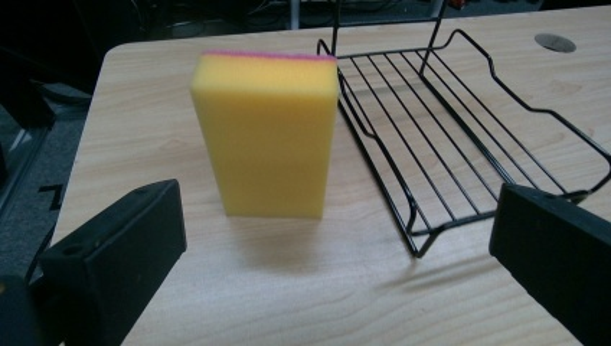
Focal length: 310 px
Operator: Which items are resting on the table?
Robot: A sponge and a wire rack
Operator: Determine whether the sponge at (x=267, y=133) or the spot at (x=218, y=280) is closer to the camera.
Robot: The sponge at (x=267, y=133).
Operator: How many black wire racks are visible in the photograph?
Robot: There is one black wire rack.
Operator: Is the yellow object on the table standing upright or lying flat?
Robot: Standing upright
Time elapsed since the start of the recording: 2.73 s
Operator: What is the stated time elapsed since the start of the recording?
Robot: The stated elapsed time is 2.73 s.
